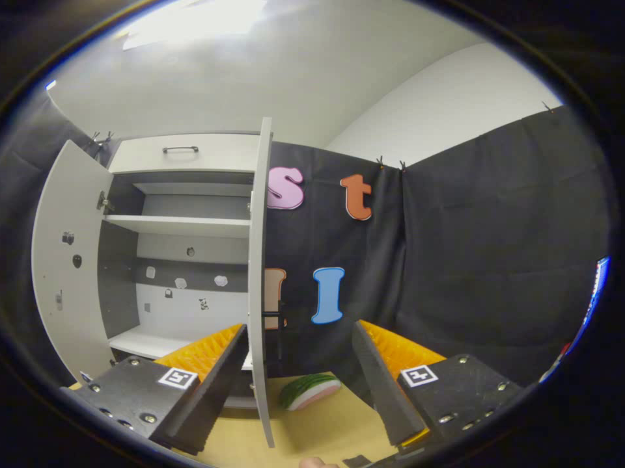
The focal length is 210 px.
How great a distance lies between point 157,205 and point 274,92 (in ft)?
5.682

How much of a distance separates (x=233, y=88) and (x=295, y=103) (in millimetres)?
679

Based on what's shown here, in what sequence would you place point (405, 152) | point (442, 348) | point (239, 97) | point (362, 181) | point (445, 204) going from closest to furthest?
point (442, 348)
point (445, 204)
point (362, 181)
point (405, 152)
point (239, 97)

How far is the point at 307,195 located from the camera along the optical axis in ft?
3.190

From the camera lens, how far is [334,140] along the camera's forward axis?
2408mm

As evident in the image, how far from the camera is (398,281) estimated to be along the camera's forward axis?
1057 millimetres

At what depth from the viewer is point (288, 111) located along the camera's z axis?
6.260 feet

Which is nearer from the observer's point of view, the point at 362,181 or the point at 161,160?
the point at 161,160

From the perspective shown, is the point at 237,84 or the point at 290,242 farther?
the point at 237,84

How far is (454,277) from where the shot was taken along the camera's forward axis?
79.2 cm

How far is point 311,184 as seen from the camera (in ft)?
3.244

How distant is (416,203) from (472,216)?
36.3cm

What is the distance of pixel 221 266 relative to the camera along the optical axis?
76.2 cm

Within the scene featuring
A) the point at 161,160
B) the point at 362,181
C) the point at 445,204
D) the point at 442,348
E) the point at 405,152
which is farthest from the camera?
the point at 405,152

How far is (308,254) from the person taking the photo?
3.078 ft

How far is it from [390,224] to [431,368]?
1109 millimetres

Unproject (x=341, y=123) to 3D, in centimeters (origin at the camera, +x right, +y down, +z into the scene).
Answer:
(36.4, -148.5, 214.8)

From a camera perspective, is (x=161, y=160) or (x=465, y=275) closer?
(x=161, y=160)

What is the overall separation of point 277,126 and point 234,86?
832mm

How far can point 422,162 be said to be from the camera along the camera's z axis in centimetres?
107.3

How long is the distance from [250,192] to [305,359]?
3.028 ft

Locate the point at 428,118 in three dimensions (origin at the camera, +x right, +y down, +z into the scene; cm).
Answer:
(83.4, -92.2, 109.3)

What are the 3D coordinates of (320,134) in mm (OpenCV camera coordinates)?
(122, -1434, 2385)
